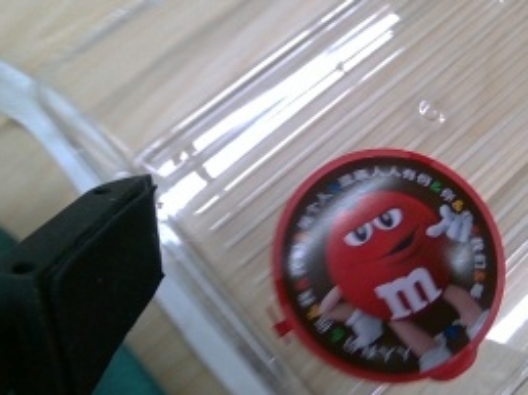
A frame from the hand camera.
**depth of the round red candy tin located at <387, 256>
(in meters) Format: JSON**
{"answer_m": 0.121}

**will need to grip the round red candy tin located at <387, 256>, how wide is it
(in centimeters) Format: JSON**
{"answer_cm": 6.3}

